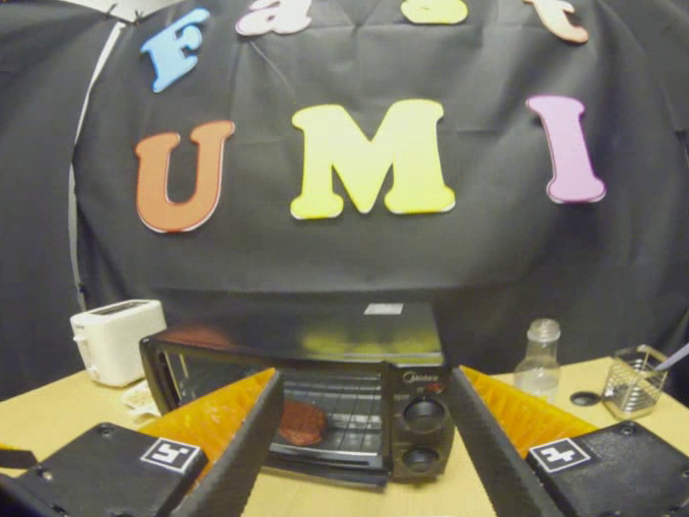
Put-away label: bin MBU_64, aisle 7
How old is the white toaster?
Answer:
Can't tell from the photo.
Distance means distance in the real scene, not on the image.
How distant is pixel [104, 131] from pixel [282, 480]?
Answer:
I get 104.9 centimeters.
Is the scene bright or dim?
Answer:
Bright
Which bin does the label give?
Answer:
The label gives bin MBU_64.
Would you say pixel [520, 314] or the point at [301, 423] is farther from the camera?
Answer:
Pixel [520, 314] is further away.
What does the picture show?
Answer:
A gripper's two orange-and-black fingers face a black toaster oven on a table, with a white toaster, a clear bottle and a wire basket nearby and colorful letters on a black curtain behind.
Between the point at [301, 423] and pixel [102, 319], how far is it?
Answer:
They're about 45.5 centimeters apart.
